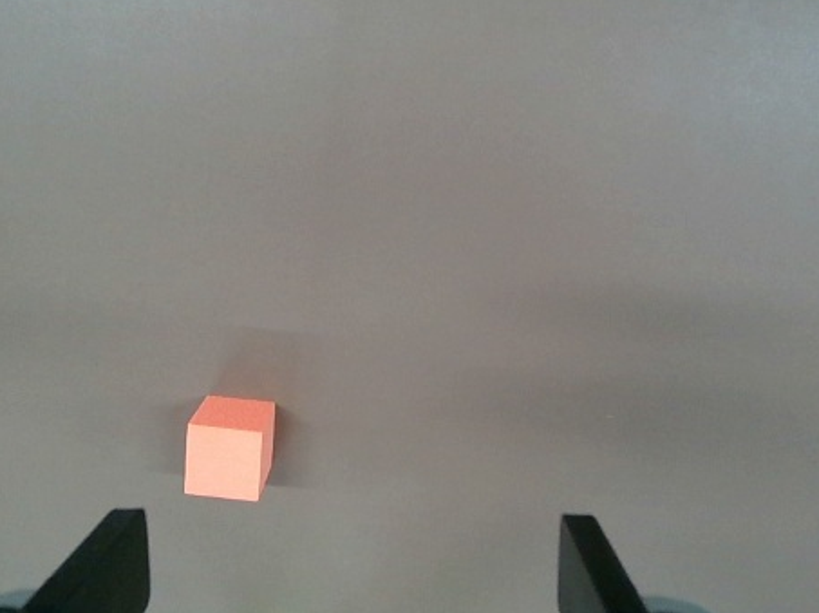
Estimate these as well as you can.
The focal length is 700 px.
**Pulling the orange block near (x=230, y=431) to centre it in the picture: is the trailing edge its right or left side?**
left

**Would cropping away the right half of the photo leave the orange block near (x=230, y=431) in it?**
yes

